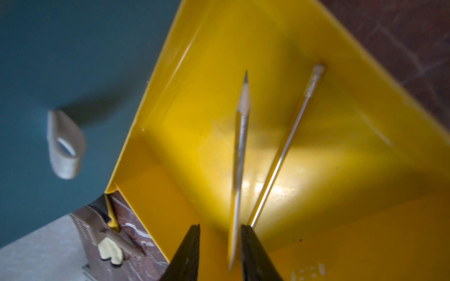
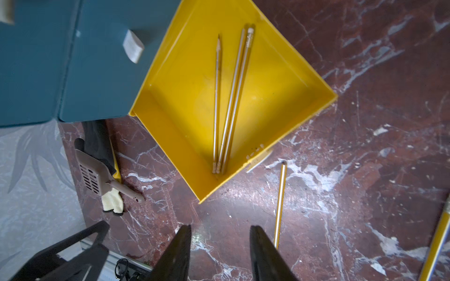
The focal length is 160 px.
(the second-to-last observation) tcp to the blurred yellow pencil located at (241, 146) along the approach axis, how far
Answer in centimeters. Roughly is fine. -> 6
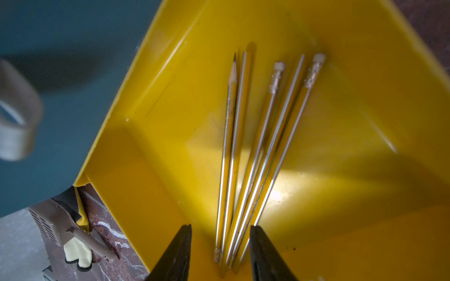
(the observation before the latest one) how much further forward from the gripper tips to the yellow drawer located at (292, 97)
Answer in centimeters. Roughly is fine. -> 13
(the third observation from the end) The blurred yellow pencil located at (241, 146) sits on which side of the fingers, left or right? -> right
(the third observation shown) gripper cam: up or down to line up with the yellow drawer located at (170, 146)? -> up
